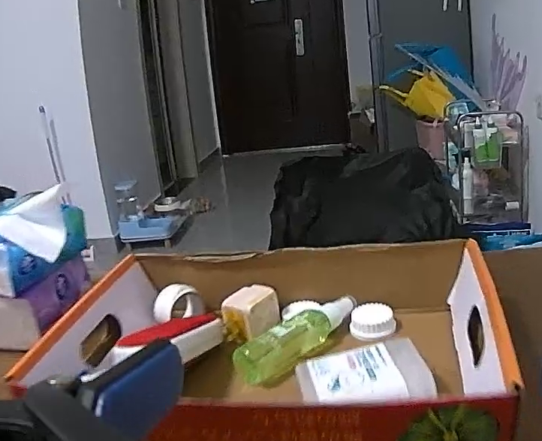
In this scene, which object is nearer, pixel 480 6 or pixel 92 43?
pixel 480 6

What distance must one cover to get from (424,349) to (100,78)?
2.820m

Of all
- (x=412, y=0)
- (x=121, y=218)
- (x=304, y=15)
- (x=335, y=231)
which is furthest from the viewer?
(x=304, y=15)

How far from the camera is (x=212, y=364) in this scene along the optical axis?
0.475 meters

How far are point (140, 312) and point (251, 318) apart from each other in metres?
0.116

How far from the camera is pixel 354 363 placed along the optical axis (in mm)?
368

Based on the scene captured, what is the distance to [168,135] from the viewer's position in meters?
3.972

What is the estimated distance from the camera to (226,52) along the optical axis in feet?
15.524

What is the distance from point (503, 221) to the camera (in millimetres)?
1991

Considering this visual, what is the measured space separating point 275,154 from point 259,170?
1.741 ft

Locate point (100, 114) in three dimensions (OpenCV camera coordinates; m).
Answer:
(-0.931, -0.559, 2.894)

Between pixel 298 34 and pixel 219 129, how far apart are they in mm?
1092

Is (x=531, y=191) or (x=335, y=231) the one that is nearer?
(x=335, y=231)

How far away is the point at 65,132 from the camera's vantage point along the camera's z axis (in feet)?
9.171

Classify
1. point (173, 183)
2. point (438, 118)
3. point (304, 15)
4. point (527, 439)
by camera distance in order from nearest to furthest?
1. point (527, 439)
2. point (438, 118)
3. point (173, 183)
4. point (304, 15)

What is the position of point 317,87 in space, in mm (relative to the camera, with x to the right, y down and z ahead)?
(388, -1145, 4730)

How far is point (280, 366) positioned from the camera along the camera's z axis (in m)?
0.437

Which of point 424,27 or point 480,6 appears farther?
point 424,27

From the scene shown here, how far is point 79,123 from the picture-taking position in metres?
2.776

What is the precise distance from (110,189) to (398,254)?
2.695 m

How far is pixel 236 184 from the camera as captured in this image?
4.025 metres

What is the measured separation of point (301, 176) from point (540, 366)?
4.108 feet

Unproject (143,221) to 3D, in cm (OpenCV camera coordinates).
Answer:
(-70.4, 0.5, 301.4)
